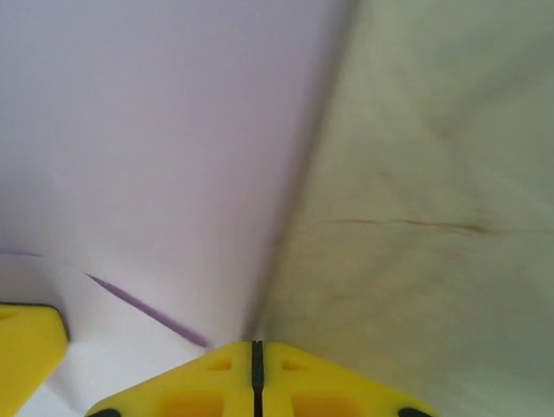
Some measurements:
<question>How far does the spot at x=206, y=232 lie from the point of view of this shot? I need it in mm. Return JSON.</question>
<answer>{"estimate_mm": 91}</answer>
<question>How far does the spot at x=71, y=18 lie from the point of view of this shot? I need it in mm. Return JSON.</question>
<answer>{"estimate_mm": 84}</answer>
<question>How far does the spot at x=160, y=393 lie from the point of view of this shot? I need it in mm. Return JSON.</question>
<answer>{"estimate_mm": 68}</answer>
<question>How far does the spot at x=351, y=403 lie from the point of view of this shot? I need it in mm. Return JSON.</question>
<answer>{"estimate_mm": 69}</answer>
